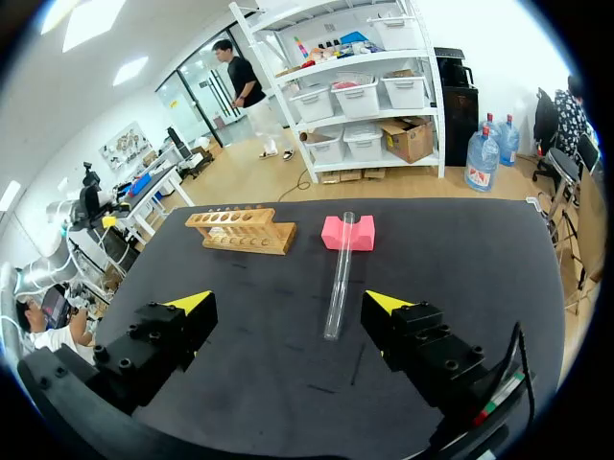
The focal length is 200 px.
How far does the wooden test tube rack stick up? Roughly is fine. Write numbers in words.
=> Eighty-five millimetres
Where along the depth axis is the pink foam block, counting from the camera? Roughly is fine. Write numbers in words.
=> Two hundred ninety-one millimetres
